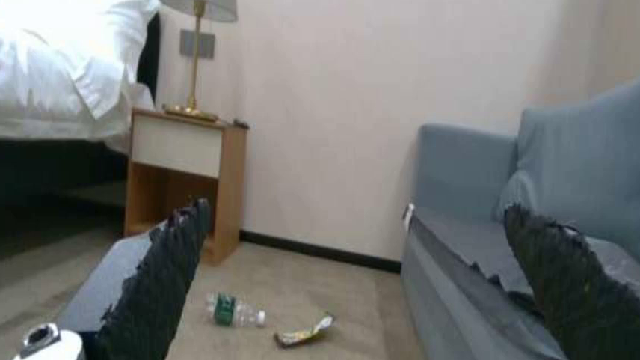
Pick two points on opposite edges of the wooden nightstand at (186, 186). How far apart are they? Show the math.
Physical size ≈ 48.6 cm
Edge pixels: (128, 182), (242, 191)
Apparent size = √((242 − 128)² + (191 − 182)²) = 114 px
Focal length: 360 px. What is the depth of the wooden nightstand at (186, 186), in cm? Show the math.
Depth = focal length × physical size ÷ apparent size = 360 × 48.6 ÷ 114 = 153.5 cm
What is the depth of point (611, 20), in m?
1.625
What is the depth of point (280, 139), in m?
1.863
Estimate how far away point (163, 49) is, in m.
1.853
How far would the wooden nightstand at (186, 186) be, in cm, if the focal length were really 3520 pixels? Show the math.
Depth = focal length × physical size ÷ apparent size = 3520 × 48.6 ÷ 114 = 1500.6 cm
